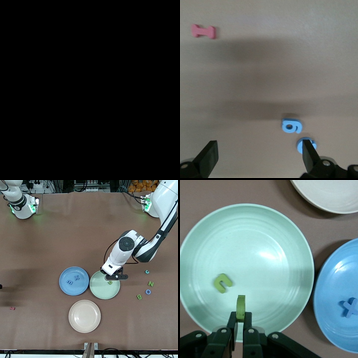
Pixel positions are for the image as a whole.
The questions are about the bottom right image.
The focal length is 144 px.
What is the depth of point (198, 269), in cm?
21.1
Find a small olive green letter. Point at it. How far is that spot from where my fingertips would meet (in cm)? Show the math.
Where the fingertips would meet: at (241, 324), depth: about 16.4 cm
Small olive green letter: at (241, 307), depth: about 14.5 cm
Forward = object depth - fingertip depth = 14.5 - 16.4 = -1.9 cm
Right of the fingertips: about 0.1 cm
Down from the fingertips: about -2.5 cm
Total distance = sqrt(forward^2 + right^2 + down^2) = sqrt((-1.9)^2 + 0.1^2 + (-2.5)^2) = 3.1 cm
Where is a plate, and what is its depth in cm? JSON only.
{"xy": [252, 242], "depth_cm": 22.5}
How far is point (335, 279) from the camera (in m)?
0.251
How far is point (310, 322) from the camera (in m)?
0.255
